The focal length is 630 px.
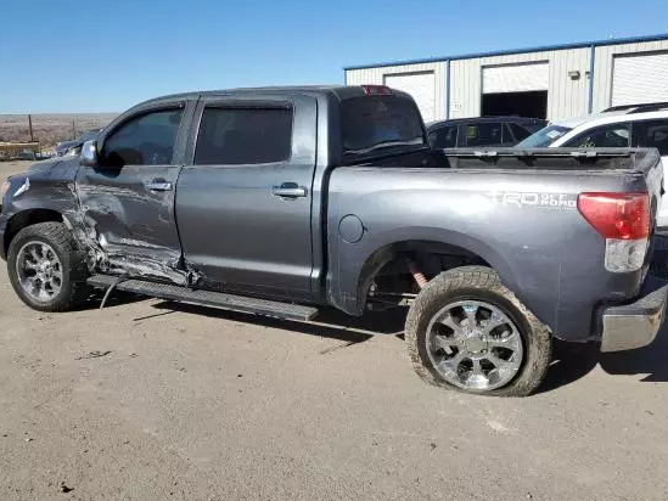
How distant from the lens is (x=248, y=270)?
15.0 ft

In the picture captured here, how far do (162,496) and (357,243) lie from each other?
186cm

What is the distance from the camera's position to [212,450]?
3.35m

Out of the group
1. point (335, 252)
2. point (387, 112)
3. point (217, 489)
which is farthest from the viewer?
point (387, 112)

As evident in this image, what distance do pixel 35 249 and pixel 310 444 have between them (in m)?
3.65

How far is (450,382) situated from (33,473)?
92.9 inches

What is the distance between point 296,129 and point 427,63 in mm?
21442

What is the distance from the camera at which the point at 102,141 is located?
530cm

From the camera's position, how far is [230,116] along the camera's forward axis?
15.6 feet

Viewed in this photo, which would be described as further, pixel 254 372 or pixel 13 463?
pixel 254 372

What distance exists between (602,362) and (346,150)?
2298 millimetres

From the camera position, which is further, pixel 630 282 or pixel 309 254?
pixel 309 254

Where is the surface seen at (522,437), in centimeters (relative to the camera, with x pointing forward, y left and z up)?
(338, -101, -100)

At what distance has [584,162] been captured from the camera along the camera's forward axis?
16.0 feet

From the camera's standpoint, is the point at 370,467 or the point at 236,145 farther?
the point at 236,145

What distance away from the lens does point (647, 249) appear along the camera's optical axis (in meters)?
3.60

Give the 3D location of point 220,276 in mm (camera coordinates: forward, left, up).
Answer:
(4750, 849, -196)

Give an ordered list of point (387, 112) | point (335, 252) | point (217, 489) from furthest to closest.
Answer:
point (387, 112)
point (335, 252)
point (217, 489)

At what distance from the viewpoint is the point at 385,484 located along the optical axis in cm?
300

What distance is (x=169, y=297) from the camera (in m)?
4.93

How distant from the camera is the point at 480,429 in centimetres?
347

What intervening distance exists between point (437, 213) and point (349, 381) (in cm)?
129

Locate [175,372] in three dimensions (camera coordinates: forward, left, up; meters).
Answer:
(4.40, 1.10, -0.85)
